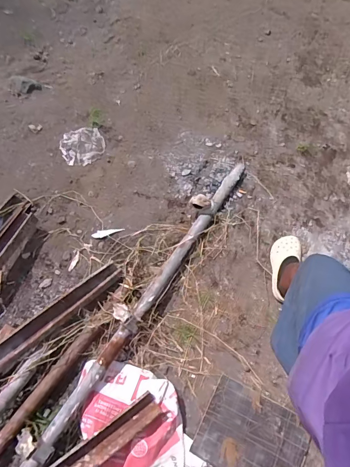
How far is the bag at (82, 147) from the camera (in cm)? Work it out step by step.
Edge pixels: (59, 147), (105, 147)
True span ≈ 22.2 cm
Span in the image = 105 − 59 = 46 px
Focal length ≈ 350 px
Distance = focal length × true span / span in the image = 350 × 22.2 / 46 = 168.9 cm
